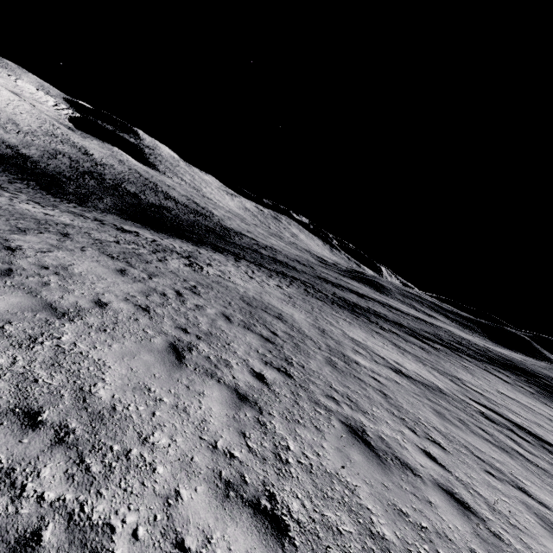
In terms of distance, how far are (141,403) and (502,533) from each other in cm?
615

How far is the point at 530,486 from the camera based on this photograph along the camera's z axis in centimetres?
699

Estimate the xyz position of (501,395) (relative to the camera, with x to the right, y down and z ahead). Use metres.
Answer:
(14.45, 7.63, 17.75)

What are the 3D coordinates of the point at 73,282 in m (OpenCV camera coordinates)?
(-5.28, 0.15, 7.18)

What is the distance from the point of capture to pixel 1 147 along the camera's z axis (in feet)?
200

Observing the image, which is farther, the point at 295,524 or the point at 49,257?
the point at 49,257

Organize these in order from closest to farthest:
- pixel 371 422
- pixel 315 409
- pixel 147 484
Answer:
1. pixel 147 484
2. pixel 315 409
3. pixel 371 422

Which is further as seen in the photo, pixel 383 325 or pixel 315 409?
pixel 383 325

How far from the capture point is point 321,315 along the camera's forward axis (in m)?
20.2

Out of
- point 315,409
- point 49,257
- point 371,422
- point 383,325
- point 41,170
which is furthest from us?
point 41,170

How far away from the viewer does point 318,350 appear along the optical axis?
10.7 metres

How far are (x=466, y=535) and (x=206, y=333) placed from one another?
20.7ft

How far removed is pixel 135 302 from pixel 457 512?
812 cm

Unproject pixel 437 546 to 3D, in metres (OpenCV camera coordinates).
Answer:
(2.13, 3.56, 3.65)

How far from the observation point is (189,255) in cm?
2458

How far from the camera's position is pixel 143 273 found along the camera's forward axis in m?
11.2

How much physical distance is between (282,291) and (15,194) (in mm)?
23328

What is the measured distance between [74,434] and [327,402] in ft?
16.6

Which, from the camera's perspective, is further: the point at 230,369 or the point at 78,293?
the point at 78,293

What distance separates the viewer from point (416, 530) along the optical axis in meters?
3.77

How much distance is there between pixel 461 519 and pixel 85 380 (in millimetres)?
6160

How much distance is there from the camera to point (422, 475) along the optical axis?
204 inches

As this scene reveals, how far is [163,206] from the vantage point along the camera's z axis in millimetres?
76375
